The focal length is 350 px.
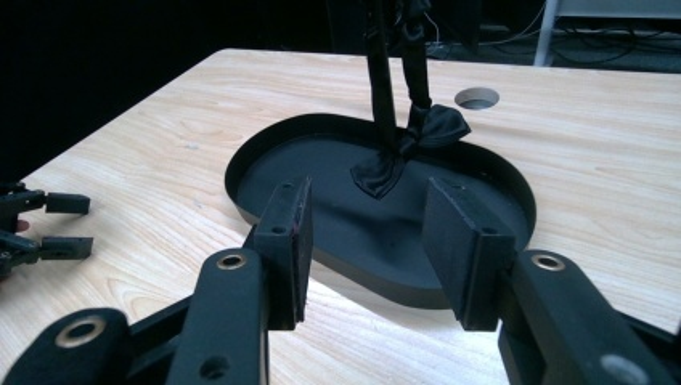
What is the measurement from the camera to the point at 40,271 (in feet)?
1.178

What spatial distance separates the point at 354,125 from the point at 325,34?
1376 mm

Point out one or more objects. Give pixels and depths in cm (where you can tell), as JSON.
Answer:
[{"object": "bow tie", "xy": [416, 140]}, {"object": "tray", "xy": [256, 161], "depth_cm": 40.9}]

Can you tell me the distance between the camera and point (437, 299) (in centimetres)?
23.2

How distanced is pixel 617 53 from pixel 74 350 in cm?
201.9

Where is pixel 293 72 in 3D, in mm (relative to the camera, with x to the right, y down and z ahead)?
(-76, -194, 567)

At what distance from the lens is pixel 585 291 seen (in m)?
0.060

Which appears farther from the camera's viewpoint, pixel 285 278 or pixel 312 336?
pixel 312 336

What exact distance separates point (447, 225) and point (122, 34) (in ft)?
4.295

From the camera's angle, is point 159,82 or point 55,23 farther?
point 159,82

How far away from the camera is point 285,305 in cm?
7.7

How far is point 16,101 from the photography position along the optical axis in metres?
0.866

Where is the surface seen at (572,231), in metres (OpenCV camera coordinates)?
(0.177, 0.030, 0.264)

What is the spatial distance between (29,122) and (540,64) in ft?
5.860

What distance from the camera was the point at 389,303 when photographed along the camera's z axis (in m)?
0.255

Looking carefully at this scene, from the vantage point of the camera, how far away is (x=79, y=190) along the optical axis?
1.496 feet

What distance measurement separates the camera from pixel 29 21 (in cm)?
87.2

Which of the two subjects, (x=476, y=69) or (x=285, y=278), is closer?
(x=285, y=278)
